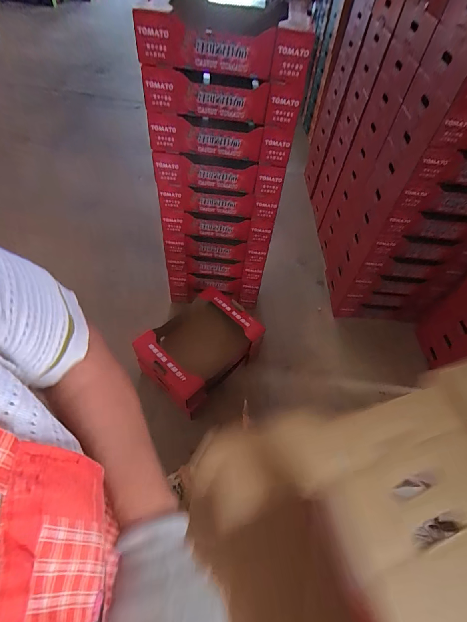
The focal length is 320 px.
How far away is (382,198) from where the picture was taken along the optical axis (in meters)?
1.148

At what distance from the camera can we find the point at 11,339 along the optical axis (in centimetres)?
20.6

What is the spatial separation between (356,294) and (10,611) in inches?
55.70

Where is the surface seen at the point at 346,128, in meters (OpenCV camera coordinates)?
(0.607, -0.987, 1.715)

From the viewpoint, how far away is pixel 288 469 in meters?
0.365

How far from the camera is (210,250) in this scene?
1.233m

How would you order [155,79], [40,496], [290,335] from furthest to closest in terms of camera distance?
1. [290,335]
2. [155,79]
3. [40,496]

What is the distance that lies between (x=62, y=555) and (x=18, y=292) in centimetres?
16.1

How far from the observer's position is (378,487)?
39.7 cm

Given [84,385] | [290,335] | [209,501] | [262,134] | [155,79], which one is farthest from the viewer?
[290,335]

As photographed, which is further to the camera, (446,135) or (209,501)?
(446,135)

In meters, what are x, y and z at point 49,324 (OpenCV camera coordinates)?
(-0.141, 0.010, 0.243)

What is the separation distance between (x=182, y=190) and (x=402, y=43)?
3.378 ft

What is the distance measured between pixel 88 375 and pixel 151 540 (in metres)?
0.145

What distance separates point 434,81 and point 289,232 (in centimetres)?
86.8

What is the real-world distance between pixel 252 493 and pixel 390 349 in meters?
1.249

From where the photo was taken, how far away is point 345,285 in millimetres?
1406

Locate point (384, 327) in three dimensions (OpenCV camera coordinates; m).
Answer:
(0.689, 0.077, 1.447)

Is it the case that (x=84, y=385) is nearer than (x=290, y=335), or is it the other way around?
(x=84, y=385)

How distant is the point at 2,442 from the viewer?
0.161 m

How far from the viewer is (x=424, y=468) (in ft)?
1.368

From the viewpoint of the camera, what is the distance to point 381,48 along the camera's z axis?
1332mm

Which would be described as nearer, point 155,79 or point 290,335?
point 155,79
